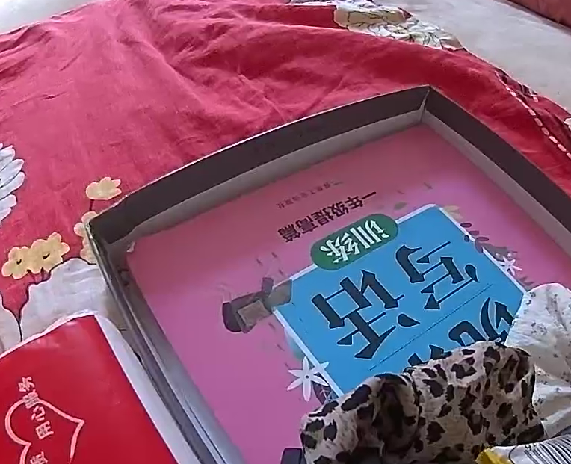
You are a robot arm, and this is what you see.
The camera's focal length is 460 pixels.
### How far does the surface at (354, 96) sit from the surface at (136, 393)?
That's roughly 10.4 inches.

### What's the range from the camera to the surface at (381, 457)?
Estimated at 4.1 inches.

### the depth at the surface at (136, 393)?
About 4.2 inches.

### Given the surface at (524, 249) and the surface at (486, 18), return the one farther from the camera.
The surface at (486, 18) is further.

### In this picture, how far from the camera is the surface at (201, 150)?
11.1 inches or so.

